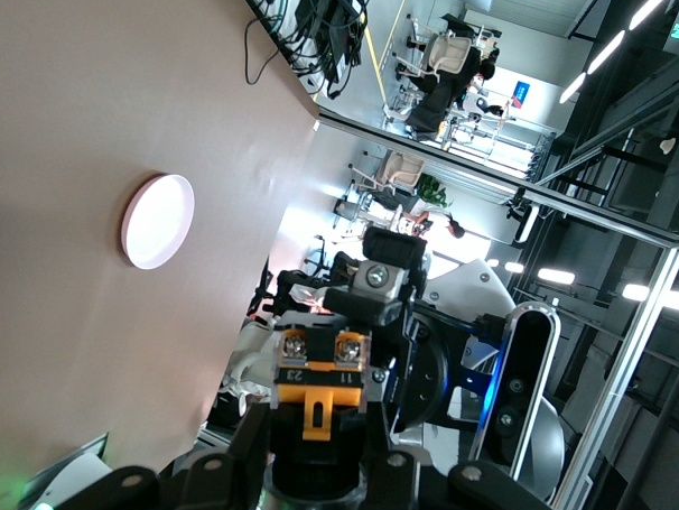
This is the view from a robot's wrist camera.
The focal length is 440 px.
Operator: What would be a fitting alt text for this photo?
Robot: Tilted wrist-camera view of robot hardware in a workspace
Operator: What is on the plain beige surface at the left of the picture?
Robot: It is a round, white disc-like object.
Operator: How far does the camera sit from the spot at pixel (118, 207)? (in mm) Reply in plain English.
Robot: I'd estimate 710 millimetres.
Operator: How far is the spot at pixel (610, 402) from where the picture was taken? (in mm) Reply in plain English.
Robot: 1320 millimetres.
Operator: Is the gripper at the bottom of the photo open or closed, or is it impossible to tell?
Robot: It's impossible to tell, because the tips of its fingers aren't clearly in view.
